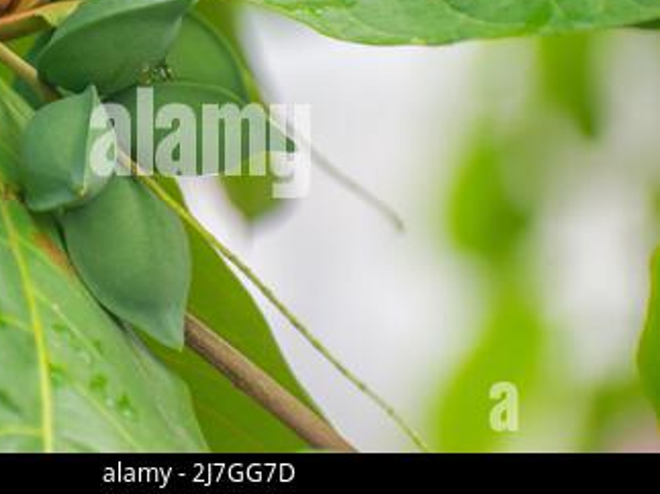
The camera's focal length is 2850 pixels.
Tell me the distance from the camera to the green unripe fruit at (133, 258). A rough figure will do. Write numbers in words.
eighty-seven centimetres

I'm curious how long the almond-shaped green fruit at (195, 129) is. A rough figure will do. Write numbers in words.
six centimetres

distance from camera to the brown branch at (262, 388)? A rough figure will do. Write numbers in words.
eighty-six centimetres

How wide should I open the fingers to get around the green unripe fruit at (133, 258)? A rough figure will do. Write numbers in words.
three centimetres

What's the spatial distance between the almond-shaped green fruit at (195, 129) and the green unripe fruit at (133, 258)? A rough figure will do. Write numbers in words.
five centimetres

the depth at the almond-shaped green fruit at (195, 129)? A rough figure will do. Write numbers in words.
eighty-nine centimetres

